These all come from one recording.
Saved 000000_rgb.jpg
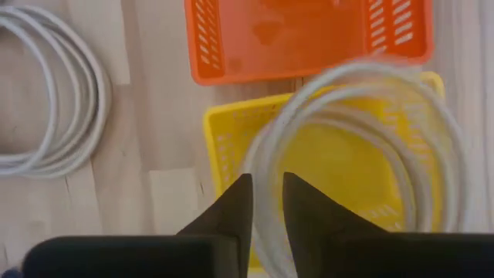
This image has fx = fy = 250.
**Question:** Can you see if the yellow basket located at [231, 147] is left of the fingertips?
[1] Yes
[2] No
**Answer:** 1

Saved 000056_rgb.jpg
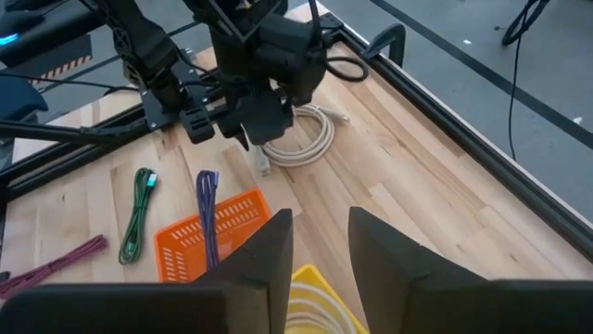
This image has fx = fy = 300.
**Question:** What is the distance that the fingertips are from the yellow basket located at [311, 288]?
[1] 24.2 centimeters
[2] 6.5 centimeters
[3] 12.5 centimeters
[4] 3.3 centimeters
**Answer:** 1

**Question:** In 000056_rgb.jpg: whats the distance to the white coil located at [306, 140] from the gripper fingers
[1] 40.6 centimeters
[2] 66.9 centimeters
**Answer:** 1

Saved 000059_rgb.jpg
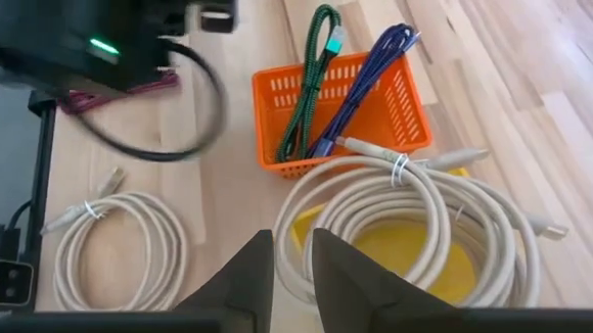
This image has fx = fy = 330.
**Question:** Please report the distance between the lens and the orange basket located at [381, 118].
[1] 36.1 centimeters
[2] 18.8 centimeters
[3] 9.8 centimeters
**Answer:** 1

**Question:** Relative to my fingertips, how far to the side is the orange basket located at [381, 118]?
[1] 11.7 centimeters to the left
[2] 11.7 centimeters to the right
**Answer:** 2

